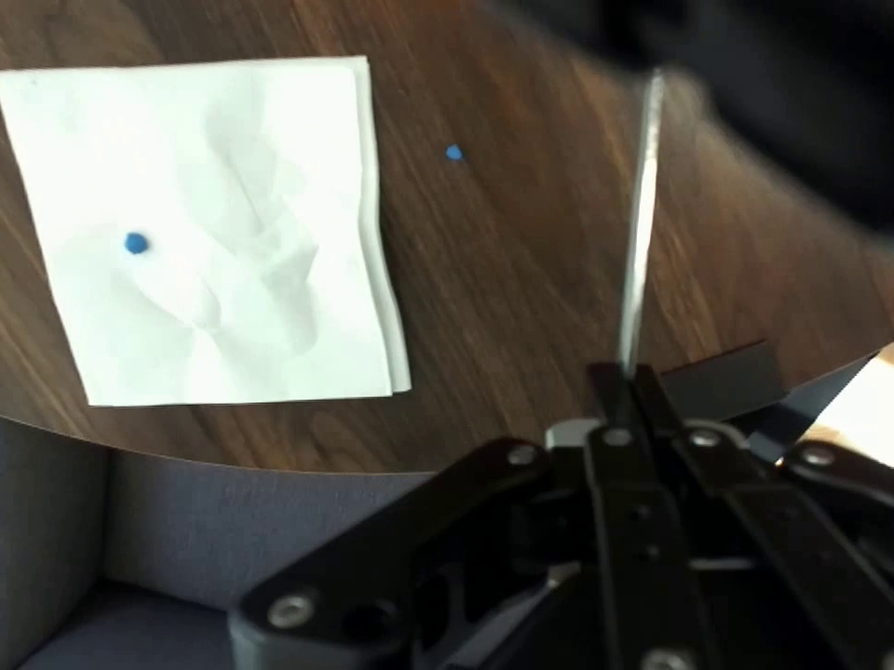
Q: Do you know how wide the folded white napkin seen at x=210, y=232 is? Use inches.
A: 4.8in.
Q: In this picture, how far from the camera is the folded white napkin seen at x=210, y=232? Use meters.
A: 0.236m.
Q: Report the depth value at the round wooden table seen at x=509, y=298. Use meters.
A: 0.247m.
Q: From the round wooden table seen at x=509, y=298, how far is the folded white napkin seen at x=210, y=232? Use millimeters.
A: 106mm.
